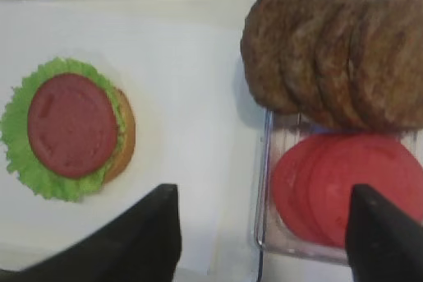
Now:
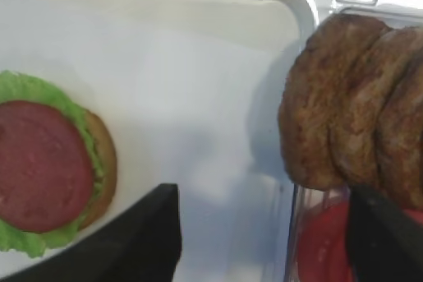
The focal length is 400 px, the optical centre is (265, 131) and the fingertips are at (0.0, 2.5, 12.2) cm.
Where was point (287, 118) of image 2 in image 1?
[245, 46]
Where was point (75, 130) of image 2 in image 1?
[105, 95]
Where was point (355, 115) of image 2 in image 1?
[295, 45]
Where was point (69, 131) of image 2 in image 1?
[100, 96]
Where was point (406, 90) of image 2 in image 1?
[331, 27]
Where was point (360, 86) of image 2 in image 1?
[298, 26]
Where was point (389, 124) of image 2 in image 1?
[321, 52]
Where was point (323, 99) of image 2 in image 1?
[271, 35]
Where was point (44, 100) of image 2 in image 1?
[83, 74]
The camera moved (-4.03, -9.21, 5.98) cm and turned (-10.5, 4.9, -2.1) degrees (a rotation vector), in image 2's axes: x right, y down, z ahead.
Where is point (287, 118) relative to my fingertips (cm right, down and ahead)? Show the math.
Same point in image 1: (245, 46)
Lens distortion: small
Without the rotation = (245, 46) rotated by (10.5, -4.9, 2.1) degrees = (213, -37)
Parallax in y = -37 − 118 = -155 px
Pixels from centre = -37 − 131 = -168 px
Depth = (focal length × move down − pixels from centre × move ahead) ÷ parallax = (400 × (-9.21) − (-168) × 5.98) ÷ (-155) = (-3684 − (-1004.64)) ÷ (-155) = -2679.36 ÷ (-155) = 17.3 cm
Right of the camera = (x − centre x) × depth ÷ focal length = (287 − 265) × 17.3 ÷ 400 = 1.0 cm
Down from the camera = (y − centre y) × depth ÷ focal length = (118 − 131) × 17.3 ÷ 400 = -0.6 cm
From the fingertips = (right, down, depth) − fingertips = (1.0, -0.6, 17.3) − (0.0, 2.5, 12.2) = (1.0, -3.1, 5.1) cm
Between the fingers? no
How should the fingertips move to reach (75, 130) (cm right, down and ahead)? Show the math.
Same point in image 1: (105, 95)
Lens distortion: small
Without the rotation = (105, 95) rotated by (10.5, -4.9, 2.1) degrees = (60, 9)
Parallax in y = 9 − 130 = -121 px
Pixels from centre = 9 − 131 = -122 px
Depth = (focal length × move down − pixels from centre × move ahead) ÷ parallax = (400 × (-9.21) − (-122) × 5.98) ÷ (-121) = (-3684 − (-729.56)) ÷ (-121) = -2954.44 ÷ (-121) = 24.4 cm
Right of the camera = (x − centre x) × depth ÷ focal length = (75 − 265) × 24.4 ÷ 400 = -11.6 cm
Down from the camera = (y − centre y) × depth ÷ focal length = (130 − 131) × 24.4 ÷ 400 = -0.1 cm
From the fingertips = (right, down, depth) − fingertips = (-11.6, -0.1, 24.4) − (0.0, 2.5, 12.2) = (-11.6, -2.6, 12.2) cm
Between the fingers? no
